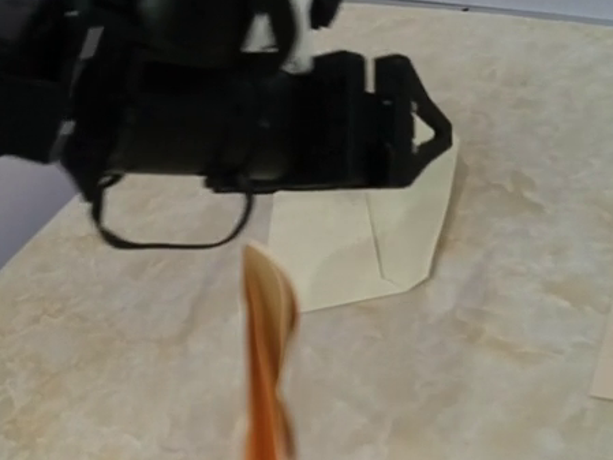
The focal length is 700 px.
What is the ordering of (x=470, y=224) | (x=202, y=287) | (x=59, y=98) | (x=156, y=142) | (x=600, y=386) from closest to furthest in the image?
(x=59, y=98)
(x=156, y=142)
(x=600, y=386)
(x=470, y=224)
(x=202, y=287)

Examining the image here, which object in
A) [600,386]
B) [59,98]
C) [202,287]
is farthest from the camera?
[202,287]

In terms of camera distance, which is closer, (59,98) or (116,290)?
(59,98)

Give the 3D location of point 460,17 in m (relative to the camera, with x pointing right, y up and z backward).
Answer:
(0.155, 0.212, -0.677)

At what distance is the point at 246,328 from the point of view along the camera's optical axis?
1.629ft

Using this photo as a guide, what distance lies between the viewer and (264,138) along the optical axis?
317mm

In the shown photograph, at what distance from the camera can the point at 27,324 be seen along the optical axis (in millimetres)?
609

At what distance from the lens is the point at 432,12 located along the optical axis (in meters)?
0.705

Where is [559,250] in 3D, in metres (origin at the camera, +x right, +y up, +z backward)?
(0.163, -0.013, -0.438)

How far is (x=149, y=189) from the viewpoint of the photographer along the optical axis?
26.85 inches

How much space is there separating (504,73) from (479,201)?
15.4cm

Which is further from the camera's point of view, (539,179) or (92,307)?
(92,307)

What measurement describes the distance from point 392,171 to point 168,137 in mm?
117

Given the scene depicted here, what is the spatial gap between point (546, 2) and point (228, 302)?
0.414 m

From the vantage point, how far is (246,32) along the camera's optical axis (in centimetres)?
26.6

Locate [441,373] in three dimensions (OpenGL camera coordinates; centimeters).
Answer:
(8.2, -8.6, -41.1)

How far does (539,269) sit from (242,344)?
21.0cm

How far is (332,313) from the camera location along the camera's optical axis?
47.7cm

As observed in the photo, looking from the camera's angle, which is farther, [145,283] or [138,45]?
[145,283]

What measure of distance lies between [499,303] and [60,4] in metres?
0.305

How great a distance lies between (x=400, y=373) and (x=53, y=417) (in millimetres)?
276

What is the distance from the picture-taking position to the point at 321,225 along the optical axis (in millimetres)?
543

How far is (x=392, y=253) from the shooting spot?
493mm
